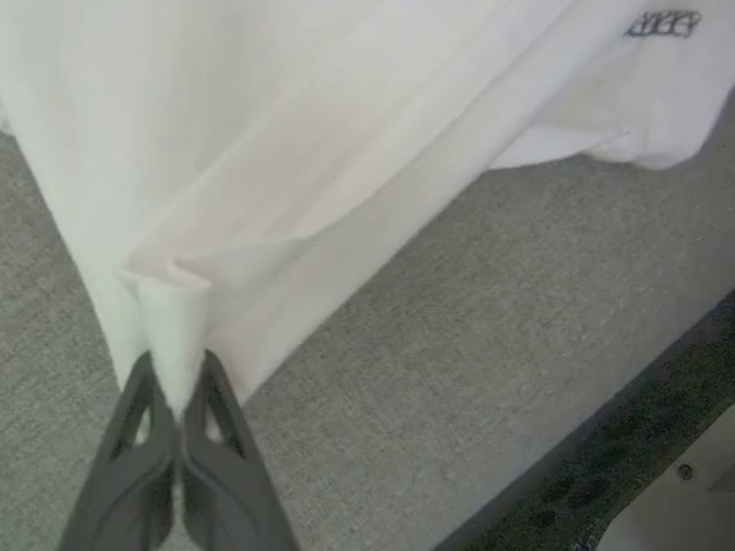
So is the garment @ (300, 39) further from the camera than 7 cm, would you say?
yes

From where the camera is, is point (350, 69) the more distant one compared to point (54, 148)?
yes

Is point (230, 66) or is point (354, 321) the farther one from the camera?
point (354, 321)

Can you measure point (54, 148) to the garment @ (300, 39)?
6.0 cm

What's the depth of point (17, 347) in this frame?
11.6 cm

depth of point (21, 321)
11.8 cm

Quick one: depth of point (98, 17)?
12.4 cm

